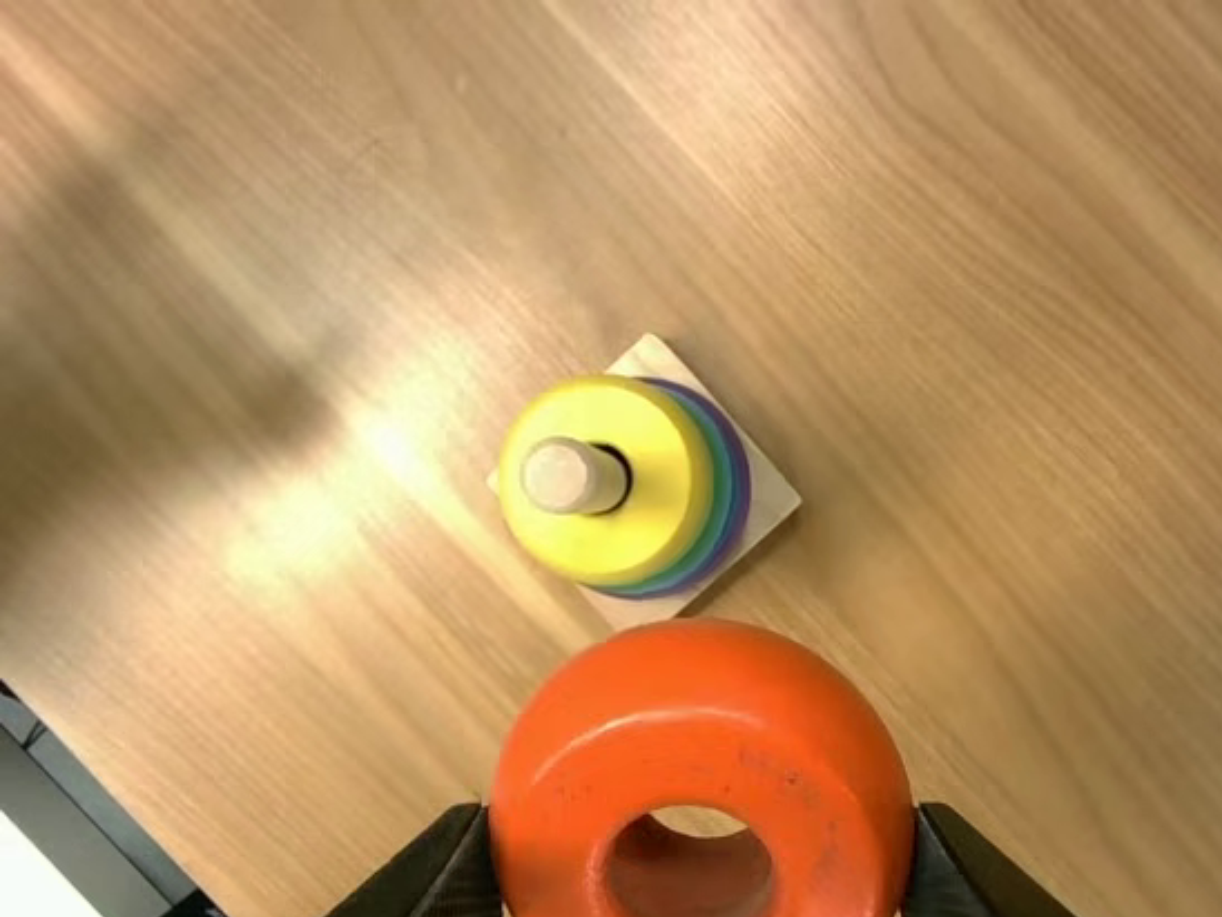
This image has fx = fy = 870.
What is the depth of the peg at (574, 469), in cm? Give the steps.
Actual size ≈ 1.3 cm
Edge pixels: (574, 440), (574, 514)
Apparent size = 514 − 440 = 74 px
Depth = focal length × actual size / apparent size = 870 × 1.3 / 74 = 15.3 cm
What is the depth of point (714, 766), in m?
0.079
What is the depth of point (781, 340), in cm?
33.4
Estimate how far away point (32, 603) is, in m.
0.344
